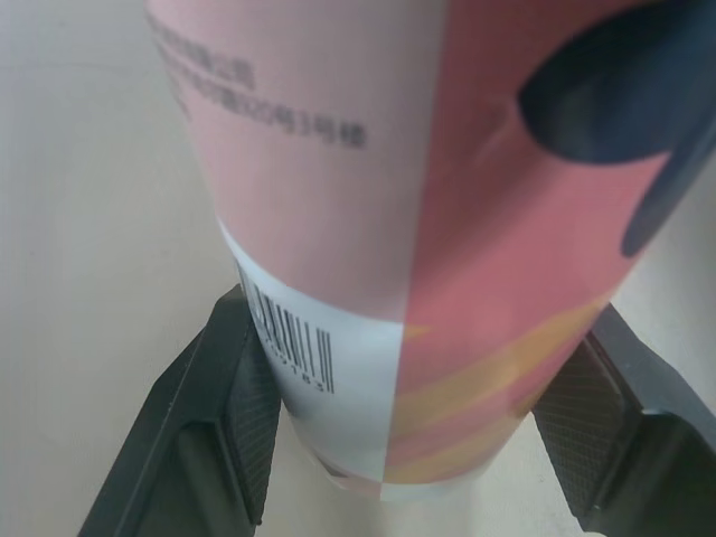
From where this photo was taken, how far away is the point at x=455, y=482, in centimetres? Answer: 7.7cm
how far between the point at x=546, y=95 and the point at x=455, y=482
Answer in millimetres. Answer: 66mm
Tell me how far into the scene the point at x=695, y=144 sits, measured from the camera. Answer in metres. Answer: 0.045m
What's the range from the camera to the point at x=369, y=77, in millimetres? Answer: 36mm
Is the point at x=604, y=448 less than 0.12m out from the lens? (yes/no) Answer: yes
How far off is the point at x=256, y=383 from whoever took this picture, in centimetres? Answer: 6.7cm
